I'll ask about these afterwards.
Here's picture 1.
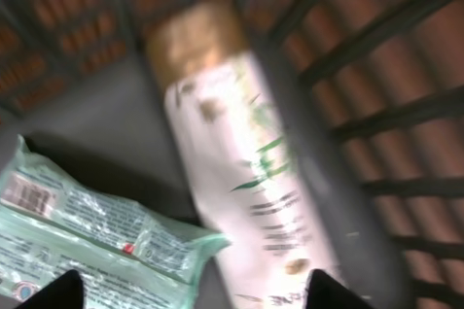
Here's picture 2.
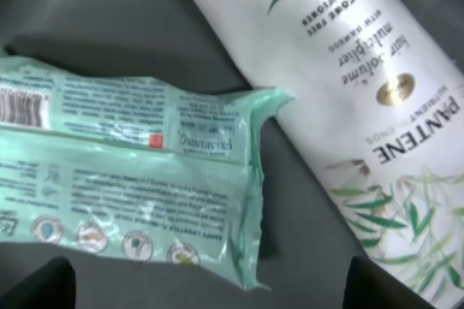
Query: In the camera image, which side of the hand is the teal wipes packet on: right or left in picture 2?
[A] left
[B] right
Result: [A]
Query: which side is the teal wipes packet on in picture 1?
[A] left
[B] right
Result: [A]
